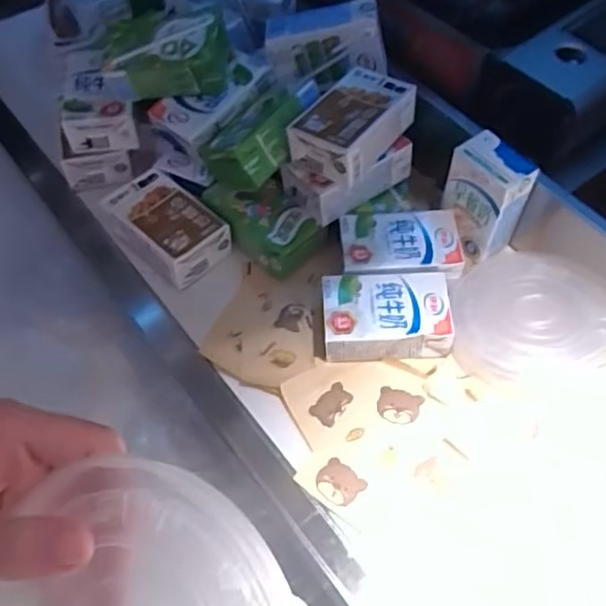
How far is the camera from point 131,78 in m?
0.58

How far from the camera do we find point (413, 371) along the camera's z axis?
1.759ft

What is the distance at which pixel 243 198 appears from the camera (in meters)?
0.61

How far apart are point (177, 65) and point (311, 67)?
0.13 m

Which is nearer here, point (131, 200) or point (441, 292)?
point (441, 292)

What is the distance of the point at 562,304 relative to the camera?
520 mm

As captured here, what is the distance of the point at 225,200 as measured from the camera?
60.2 cm

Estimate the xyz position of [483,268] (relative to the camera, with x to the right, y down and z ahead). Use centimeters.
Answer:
(16.4, -3.1, 56.5)

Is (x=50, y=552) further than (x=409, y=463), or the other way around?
(x=409, y=463)

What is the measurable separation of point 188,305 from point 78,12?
1.250 ft

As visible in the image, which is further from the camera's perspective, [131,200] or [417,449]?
[131,200]

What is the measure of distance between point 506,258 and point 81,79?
44.6 centimetres

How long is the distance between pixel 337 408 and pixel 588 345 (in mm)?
206

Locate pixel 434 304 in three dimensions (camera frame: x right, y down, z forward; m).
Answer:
(0.111, 0.002, 0.527)

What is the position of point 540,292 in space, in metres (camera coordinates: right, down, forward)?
(0.205, -0.009, 0.534)

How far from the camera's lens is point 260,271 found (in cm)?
60.3

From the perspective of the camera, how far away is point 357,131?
0.53 meters

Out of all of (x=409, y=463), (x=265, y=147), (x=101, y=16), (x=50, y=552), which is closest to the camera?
(x=50, y=552)

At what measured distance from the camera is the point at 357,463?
19.47 inches

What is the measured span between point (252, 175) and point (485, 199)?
20.5 cm

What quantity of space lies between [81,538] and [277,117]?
42.2 centimetres

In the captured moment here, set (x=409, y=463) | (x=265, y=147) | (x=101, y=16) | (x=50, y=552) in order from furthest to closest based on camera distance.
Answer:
1. (x=101, y=16)
2. (x=265, y=147)
3. (x=409, y=463)
4. (x=50, y=552)

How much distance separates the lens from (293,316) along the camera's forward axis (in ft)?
1.88
